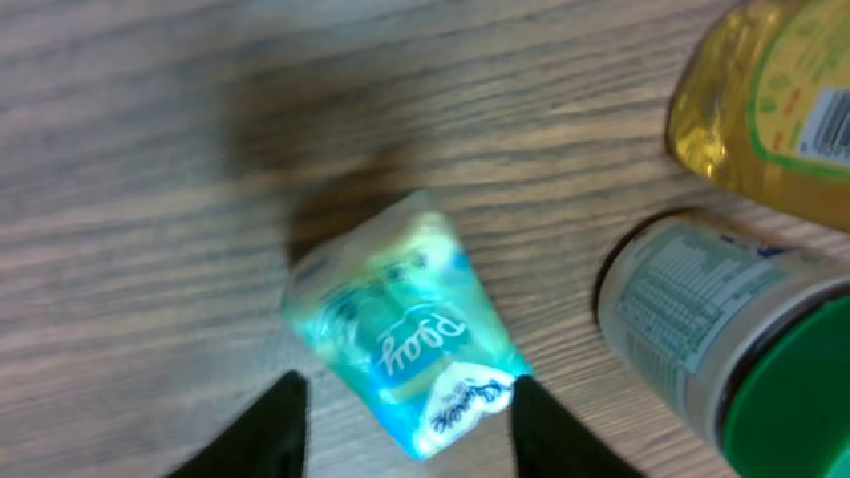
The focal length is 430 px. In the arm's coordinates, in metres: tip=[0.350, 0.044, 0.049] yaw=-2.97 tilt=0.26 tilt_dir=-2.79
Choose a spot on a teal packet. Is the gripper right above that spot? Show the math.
Teal packet: at (388, 306)
Going straight down, the gripper lands at: (402, 342)
Error right in the picture ≈ -0.002 m
Error up in the picture ≈ 0.010 m
Picture right, in the arm's axes = (cos(yaw), sin(yaw)) = (cos(-2.97), sin(-2.97)) = (-0.985, -0.171)
Picture up, in the arm's axes = (-sin(yaw), cos(yaw)) = (0.171, -0.985)
Move = error right × picture right + error up × picture up = -0.002 × (-0.985, -0.171) + 0.010 × (0.171, -0.985) = (0.004, -0.010) m
Target = tip + move = (0.350, 0.044) + (0.004, -0.010) = (0.354, 0.034) m
Distance to move = √(0.004² + (-0.010)²) = 0.011 m
Lined up (within 0.02 m)? 0.011 < 0.02, so yes
